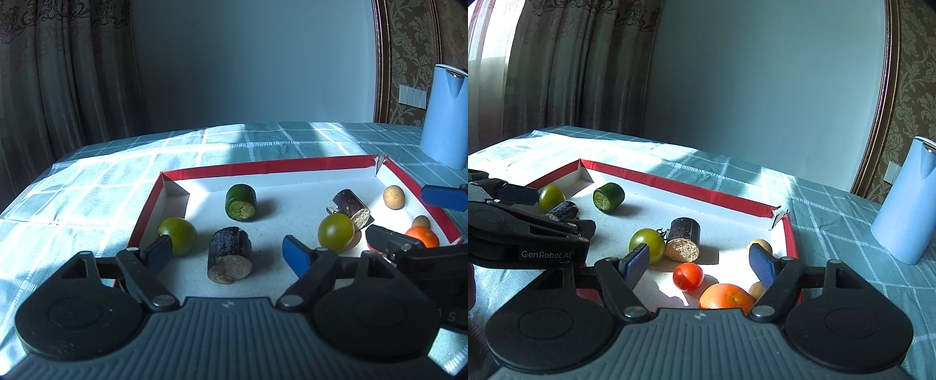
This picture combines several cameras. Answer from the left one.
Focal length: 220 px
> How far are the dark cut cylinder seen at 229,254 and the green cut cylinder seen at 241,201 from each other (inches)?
2.9
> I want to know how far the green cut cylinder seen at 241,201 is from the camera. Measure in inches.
8.4
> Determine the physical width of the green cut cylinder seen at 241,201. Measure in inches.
1.2
